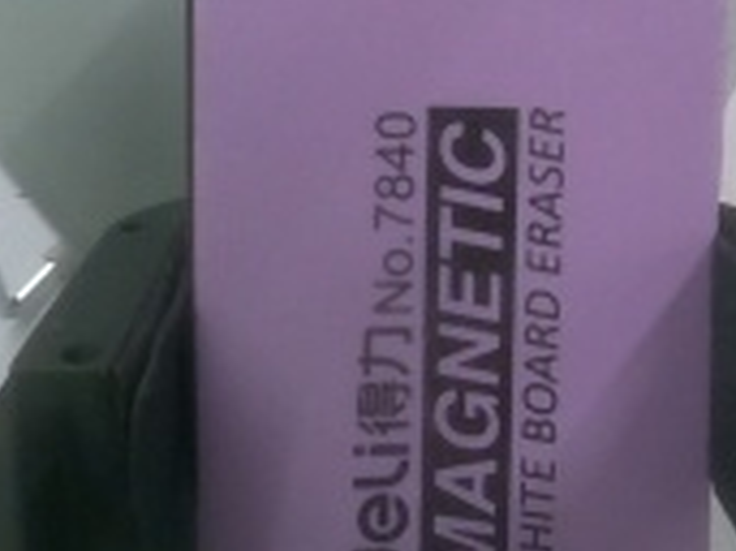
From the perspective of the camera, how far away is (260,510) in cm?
7.7

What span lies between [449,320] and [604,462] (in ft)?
0.06

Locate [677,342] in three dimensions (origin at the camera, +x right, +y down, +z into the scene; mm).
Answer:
(27, 6, 81)

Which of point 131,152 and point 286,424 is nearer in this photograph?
point 286,424

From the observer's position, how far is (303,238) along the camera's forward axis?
7.6cm

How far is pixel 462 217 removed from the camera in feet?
0.25

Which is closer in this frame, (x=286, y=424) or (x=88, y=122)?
(x=286, y=424)

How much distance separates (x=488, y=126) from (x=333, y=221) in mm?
15

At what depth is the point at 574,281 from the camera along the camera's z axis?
0.08 metres

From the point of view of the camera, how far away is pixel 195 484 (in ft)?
0.26

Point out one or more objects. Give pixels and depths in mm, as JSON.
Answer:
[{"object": "eraser", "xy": [449, 230], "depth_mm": 77}]

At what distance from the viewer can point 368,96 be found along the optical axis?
0.250ft

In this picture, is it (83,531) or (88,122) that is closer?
(83,531)

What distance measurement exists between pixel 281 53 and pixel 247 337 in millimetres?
23

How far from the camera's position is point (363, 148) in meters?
0.08

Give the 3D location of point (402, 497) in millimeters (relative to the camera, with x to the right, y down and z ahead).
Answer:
(3, 18, 78)

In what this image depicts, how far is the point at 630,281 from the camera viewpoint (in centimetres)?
8.0
